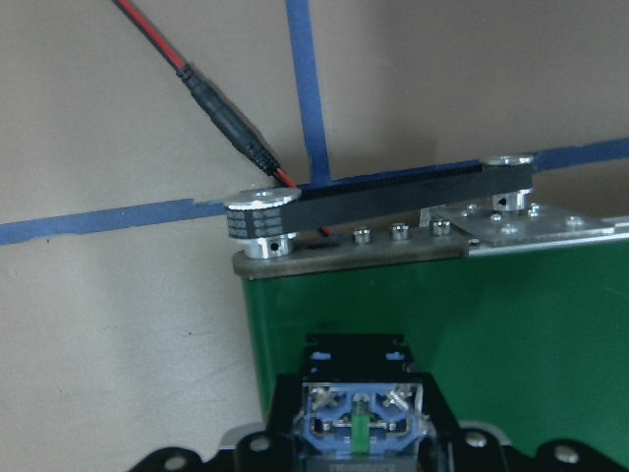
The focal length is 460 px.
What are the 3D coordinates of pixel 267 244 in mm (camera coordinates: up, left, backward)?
(-2, 17, -154)

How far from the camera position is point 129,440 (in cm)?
25.0

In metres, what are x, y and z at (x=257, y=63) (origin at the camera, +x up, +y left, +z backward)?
(0.079, 0.027, -0.206)

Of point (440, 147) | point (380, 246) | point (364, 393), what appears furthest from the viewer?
point (440, 147)

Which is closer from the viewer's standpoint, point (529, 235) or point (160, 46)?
point (529, 235)

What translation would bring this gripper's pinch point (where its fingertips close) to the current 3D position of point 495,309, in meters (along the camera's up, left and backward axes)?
(0.032, -0.052, -0.005)

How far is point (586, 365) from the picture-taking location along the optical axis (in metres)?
0.174

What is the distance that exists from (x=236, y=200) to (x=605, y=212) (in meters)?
0.192

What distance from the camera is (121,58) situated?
202 mm

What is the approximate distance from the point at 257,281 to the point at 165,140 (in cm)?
9.6

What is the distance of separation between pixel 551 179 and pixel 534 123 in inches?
1.17

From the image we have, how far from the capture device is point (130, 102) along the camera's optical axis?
0.207 m

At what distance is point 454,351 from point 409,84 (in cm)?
12.2

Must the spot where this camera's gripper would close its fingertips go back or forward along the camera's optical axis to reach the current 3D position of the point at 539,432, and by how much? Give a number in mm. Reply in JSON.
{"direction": "forward", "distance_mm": 19}

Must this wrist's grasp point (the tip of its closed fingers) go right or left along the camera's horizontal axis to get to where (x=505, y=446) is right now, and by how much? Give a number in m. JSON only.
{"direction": "right", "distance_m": 0.036}

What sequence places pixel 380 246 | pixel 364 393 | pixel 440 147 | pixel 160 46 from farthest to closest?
pixel 440 147, pixel 160 46, pixel 380 246, pixel 364 393

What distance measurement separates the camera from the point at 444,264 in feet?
0.522

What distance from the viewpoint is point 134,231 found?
22.2 centimetres

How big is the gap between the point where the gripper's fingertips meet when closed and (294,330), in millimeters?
32

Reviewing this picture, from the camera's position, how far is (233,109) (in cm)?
20.9

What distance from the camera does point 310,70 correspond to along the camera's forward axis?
208 mm

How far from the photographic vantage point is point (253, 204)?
5.89 inches

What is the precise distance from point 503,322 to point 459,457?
0.074 meters

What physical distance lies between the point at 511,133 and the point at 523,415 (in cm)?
12.8

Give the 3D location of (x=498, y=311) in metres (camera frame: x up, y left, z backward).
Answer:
(-0.027, -0.066, -0.166)

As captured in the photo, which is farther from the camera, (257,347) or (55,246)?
(55,246)

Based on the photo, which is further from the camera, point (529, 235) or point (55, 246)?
point (55, 246)
